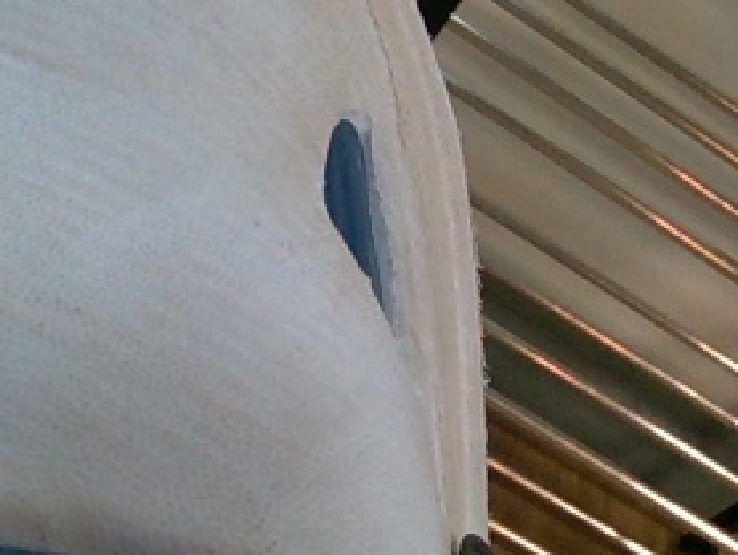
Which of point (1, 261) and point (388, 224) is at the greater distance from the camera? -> point (388, 224)
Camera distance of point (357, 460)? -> 7.3 cm
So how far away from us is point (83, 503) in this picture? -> 6.0 cm
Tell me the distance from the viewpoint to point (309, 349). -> 7.1 cm
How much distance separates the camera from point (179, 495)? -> 6.3 cm
